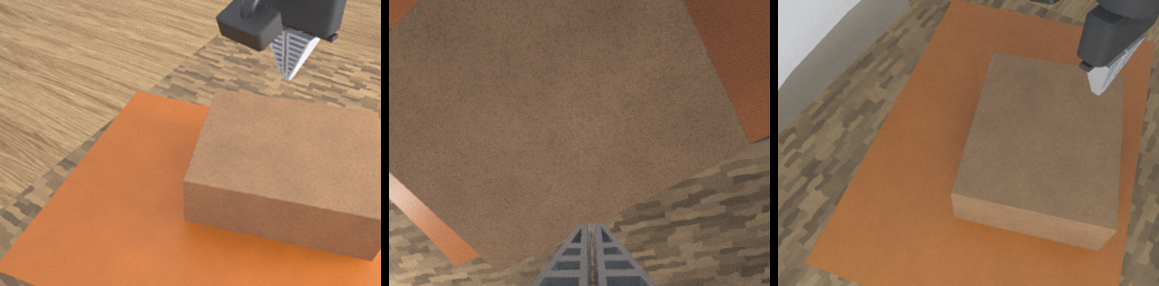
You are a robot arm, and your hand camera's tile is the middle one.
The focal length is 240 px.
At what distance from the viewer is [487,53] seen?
14.6 cm

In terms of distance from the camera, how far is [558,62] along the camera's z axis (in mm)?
145

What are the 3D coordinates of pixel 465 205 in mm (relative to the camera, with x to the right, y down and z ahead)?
(-92, 50, 194)

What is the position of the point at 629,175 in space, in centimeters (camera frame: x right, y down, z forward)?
(3.7, 2.4, 17.4)

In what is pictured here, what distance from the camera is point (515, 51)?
144 millimetres

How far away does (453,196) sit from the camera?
191mm

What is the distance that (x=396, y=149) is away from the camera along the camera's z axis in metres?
0.18

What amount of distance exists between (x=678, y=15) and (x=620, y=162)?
0.10 meters

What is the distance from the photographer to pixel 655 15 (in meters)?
0.13

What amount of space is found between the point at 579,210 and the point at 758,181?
21.5 centimetres

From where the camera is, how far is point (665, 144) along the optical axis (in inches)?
6.39

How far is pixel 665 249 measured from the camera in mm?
310

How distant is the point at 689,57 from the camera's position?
0.14 m

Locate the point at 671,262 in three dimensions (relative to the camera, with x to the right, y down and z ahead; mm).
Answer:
(124, 161, 319)
